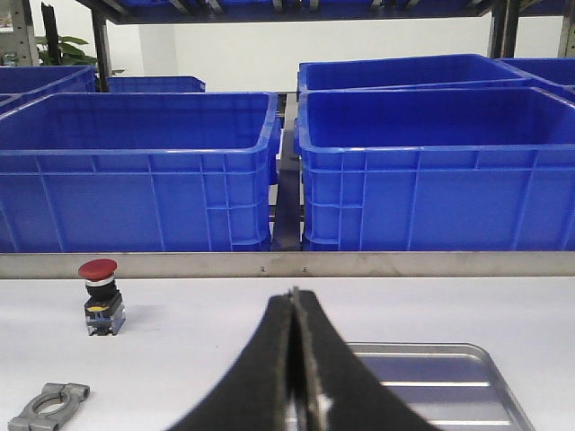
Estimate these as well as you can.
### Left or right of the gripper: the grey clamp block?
From what I can see, left.

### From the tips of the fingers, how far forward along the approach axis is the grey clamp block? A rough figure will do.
0.20 metres ahead.

